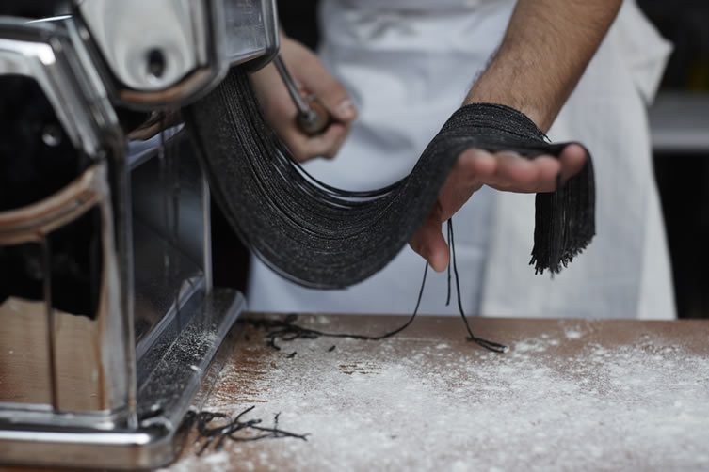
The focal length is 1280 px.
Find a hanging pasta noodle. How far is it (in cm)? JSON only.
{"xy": [367, 217], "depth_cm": 95.2}
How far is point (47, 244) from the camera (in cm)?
80.1
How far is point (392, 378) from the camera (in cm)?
92.8
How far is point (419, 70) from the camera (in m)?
1.348
